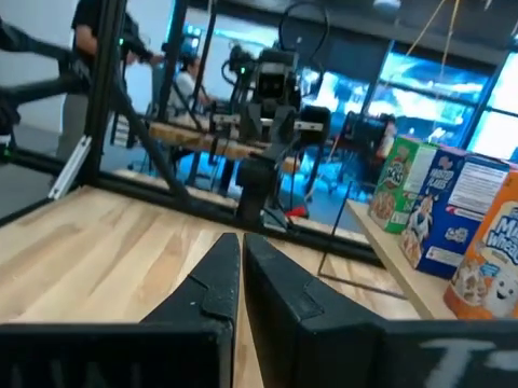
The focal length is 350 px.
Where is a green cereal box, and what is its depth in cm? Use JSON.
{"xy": [408, 161], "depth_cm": 44.0}
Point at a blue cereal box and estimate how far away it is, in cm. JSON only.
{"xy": [466, 177], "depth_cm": 32.2}
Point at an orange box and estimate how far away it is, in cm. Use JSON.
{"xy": [504, 286], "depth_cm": 24.0}
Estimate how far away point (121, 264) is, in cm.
51.3
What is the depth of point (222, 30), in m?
4.211
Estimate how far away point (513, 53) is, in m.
3.968
